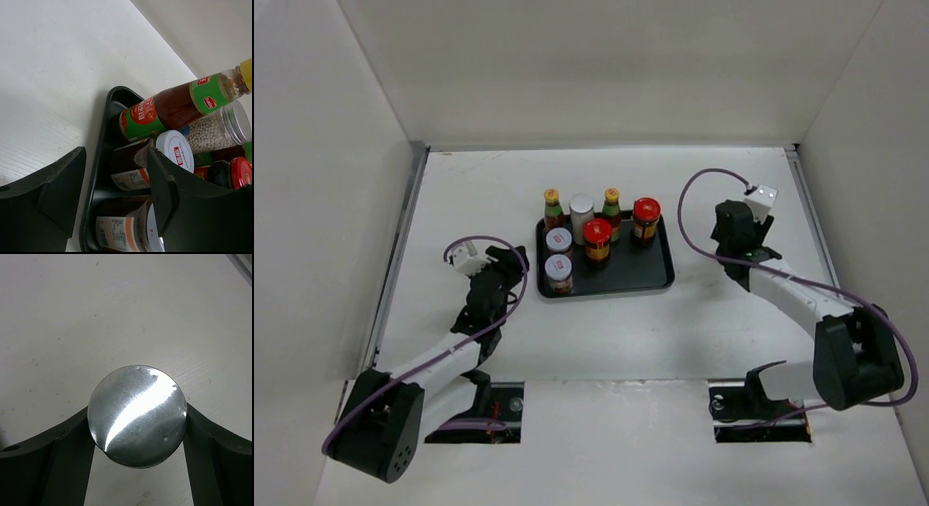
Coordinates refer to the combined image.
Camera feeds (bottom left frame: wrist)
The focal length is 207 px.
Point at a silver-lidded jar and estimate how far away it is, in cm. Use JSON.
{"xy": [135, 417], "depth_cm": 11.0}
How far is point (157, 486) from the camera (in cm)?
24.4
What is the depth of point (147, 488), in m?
0.24
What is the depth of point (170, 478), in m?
0.25
